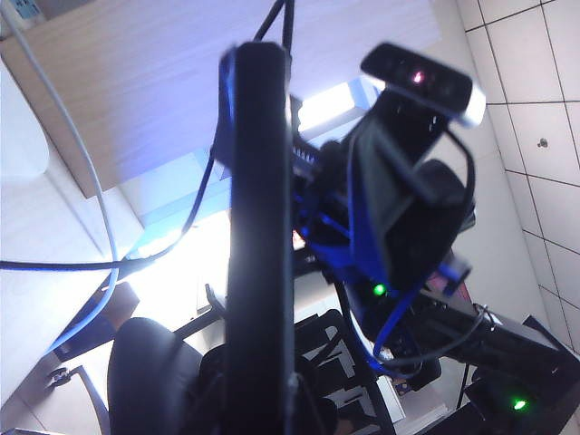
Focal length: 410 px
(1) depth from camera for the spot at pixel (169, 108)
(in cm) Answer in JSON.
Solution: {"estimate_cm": 50.7}
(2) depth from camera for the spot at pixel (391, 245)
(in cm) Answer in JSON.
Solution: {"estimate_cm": 20.1}
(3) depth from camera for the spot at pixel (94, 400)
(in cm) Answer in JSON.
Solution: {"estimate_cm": 114.3}
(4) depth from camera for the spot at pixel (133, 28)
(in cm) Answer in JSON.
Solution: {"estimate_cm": 48.0}
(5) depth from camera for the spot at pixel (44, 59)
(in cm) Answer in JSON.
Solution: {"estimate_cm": 47.8}
